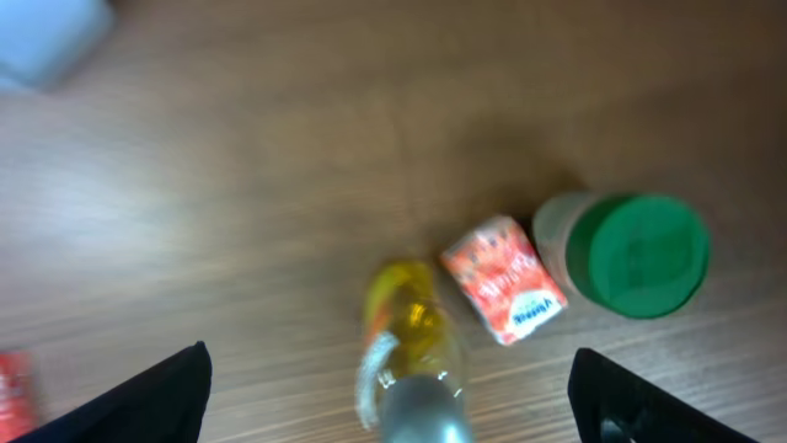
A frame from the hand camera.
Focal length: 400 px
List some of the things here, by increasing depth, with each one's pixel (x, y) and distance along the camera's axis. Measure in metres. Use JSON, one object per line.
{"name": "green lid container", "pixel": [641, 256], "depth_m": 0.196}
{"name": "red and white packet", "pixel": [497, 266], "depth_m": 0.260}

